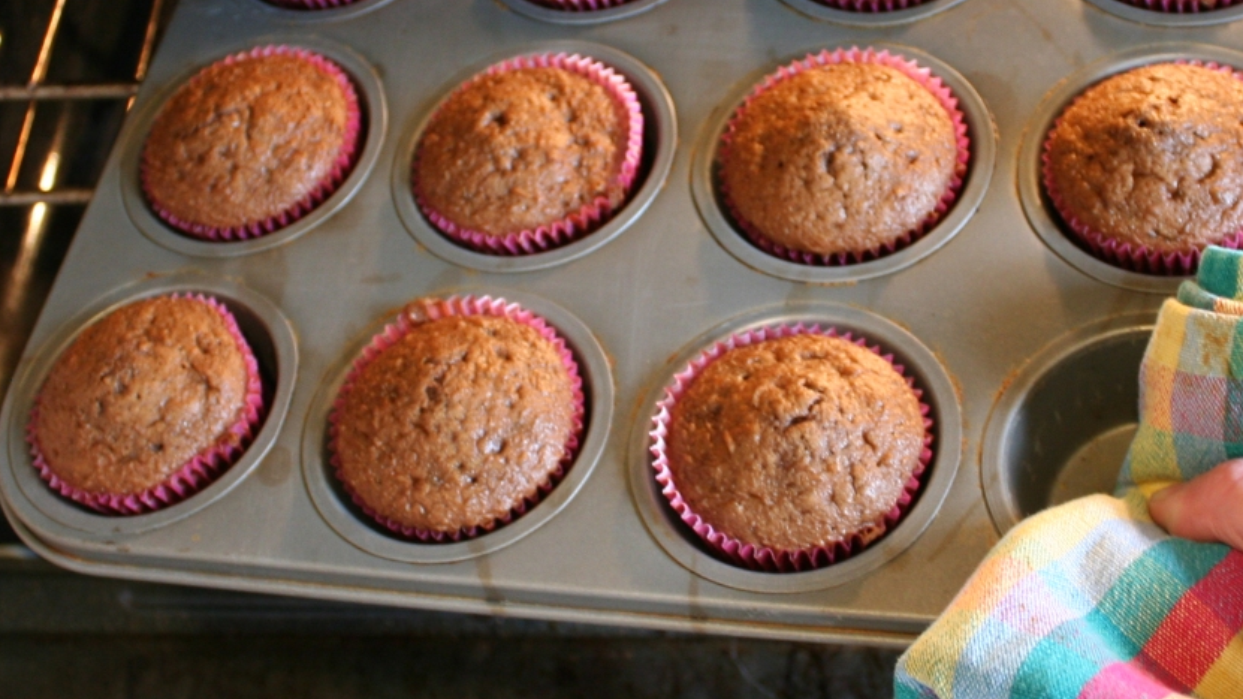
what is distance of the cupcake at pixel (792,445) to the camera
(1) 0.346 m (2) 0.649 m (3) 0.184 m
1
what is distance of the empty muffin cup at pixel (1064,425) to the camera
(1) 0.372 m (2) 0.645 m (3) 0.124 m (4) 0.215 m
1
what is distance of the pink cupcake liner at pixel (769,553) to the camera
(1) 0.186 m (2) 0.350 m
2
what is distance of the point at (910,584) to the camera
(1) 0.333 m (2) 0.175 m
1
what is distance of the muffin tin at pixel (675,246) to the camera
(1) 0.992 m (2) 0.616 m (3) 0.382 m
3
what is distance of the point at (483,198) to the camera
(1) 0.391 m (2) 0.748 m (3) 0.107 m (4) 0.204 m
1
